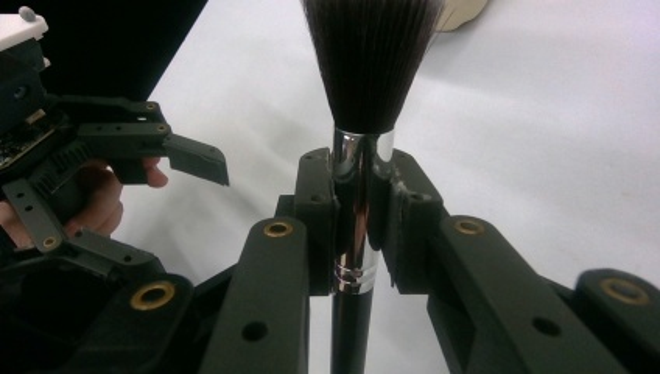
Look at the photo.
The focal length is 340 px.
Looking at the dark bristles at pixel [371, 53] and the spot at [294, 83], the one further back is the spot at [294, 83].
Of the spot at [189, 245] and the spot at [187, 142], the more distant from the viewpoint is the spot at [189, 245].
Of the two, the spot at [298, 77] and the spot at [536, 106], the one nearest the camera is the spot at [536, 106].
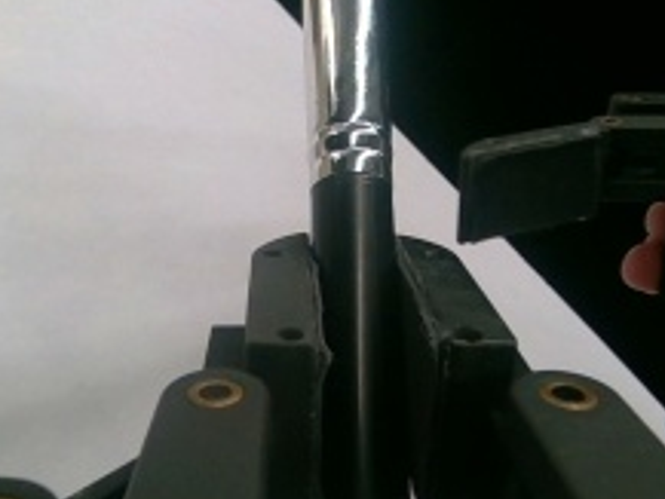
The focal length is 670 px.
Looking at the handle at pixel [353, 301] and the spot at [142, 151], the one further back is the spot at [142, 151].
Of the spot at [22, 71] and the spot at [179, 454], the more distant from the viewpoint is the spot at [22, 71].
Of the two, the spot at [173, 75] and the spot at [531, 209], the one nearest the camera is the spot at [531, 209].
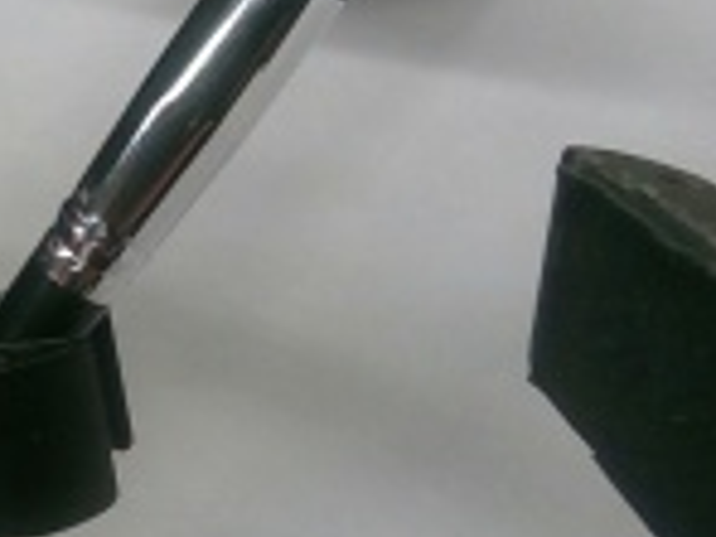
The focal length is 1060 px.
Looking at the brush at pixel [191, 128] and the spot at [162, 2], the one further back is the spot at [162, 2].
Of the spot at [36, 500] and the spot at [442, 186], the more distant from the viewpoint is the spot at [442, 186].
Of the two, the spot at [641, 50] and the spot at [582, 476], the one nearest the camera is the spot at [582, 476].
